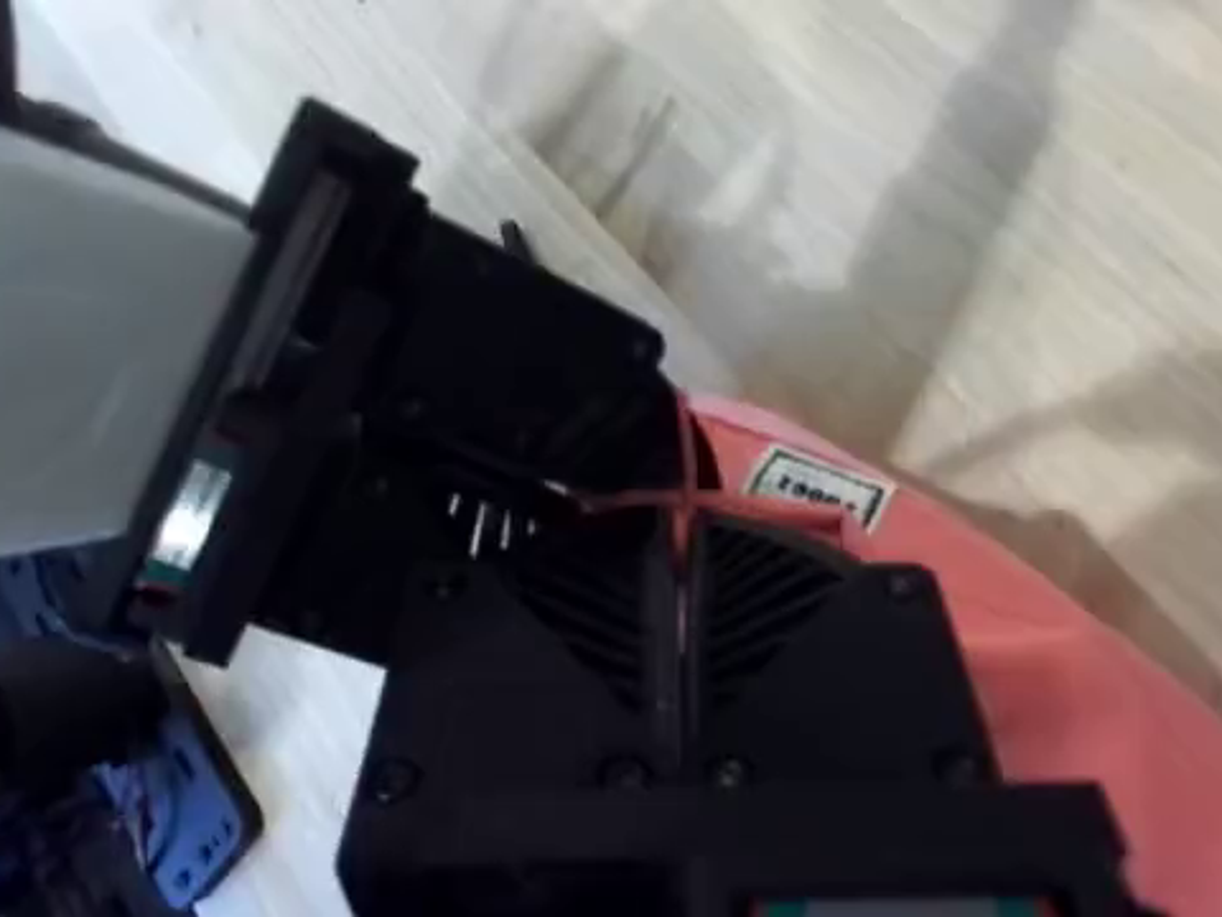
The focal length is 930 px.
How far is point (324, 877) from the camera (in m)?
0.383
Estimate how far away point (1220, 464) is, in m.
0.232
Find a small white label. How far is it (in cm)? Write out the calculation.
Pixel: (795, 475)
Edges: (757, 467), (883, 506)
Apparent span = sqrt((883 - 757)^2 + (506 - 467)^2) = 132 px
Real span: about 3.4 cm
Depth = focal length * real span / apparent span = 930 * 3.4 / 132 = 24.0 cm
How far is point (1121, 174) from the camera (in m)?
0.240
